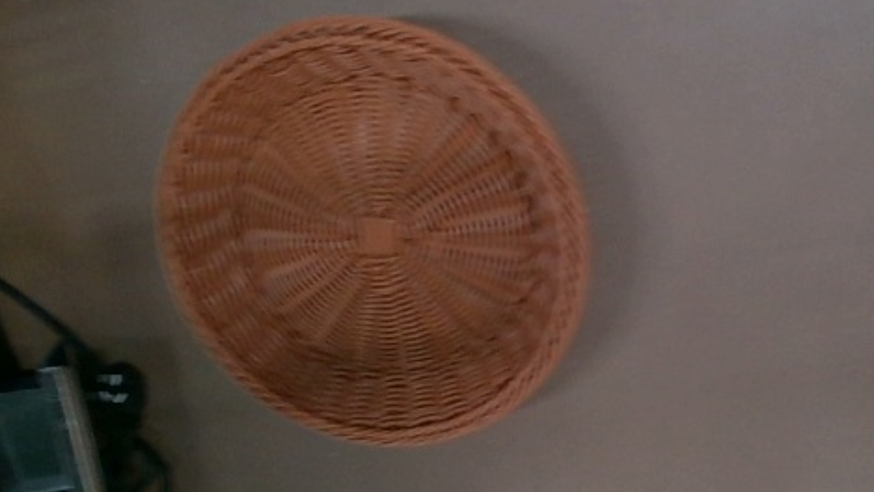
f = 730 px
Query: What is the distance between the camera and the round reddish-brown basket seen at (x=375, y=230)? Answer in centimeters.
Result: 51.4 cm
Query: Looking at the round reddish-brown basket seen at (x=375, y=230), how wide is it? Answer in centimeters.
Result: 28.9 cm
